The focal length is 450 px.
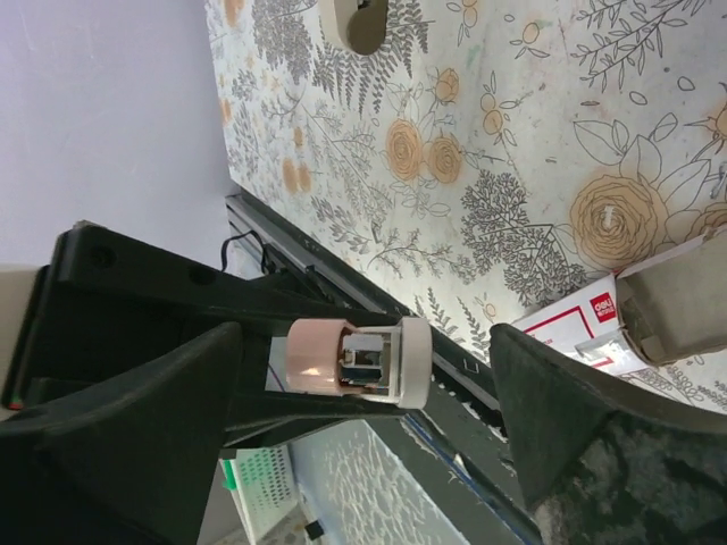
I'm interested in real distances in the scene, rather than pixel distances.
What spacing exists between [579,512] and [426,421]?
0.898ft

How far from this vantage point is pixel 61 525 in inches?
2.60

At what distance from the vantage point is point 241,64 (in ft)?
1.71

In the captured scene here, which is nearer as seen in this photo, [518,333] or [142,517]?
[142,517]

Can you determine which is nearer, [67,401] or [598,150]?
[67,401]

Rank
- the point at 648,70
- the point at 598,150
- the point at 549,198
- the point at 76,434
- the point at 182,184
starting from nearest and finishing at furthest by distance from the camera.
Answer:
the point at 76,434 < the point at 648,70 < the point at 598,150 < the point at 549,198 < the point at 182,184

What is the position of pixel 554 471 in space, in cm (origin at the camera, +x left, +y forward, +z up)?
(-4.1, 9.8, -4.3)

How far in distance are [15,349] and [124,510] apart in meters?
0.10

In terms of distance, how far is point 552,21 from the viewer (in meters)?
0.18

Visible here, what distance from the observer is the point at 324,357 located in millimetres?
138

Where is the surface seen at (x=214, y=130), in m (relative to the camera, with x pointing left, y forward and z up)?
(0.245, 0.707, 0.236)

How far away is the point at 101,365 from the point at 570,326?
183 mm

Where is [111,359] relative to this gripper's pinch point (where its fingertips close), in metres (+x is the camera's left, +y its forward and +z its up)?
(0.090, 0.007, -0.010)

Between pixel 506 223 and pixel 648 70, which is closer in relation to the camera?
pixel 648 70

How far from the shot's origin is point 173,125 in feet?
2.22

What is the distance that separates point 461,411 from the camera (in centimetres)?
30.4

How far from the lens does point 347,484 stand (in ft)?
1.86

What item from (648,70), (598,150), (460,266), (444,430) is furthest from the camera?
(444,430)

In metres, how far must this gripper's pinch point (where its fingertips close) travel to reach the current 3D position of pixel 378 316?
0.02

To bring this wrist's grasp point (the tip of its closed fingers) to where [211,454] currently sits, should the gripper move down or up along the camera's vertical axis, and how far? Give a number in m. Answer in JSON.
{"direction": "down", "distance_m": 0.030}

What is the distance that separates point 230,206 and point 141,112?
0.606 feet

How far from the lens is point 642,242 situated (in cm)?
17.1

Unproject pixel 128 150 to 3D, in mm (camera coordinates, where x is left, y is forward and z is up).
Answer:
(356, 658, 190)

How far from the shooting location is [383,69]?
286 millimetres

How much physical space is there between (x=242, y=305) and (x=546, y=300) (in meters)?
0.14

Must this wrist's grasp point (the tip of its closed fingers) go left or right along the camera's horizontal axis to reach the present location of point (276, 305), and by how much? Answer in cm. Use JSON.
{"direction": "left", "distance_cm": 3.4}

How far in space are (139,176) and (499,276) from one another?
628 mm
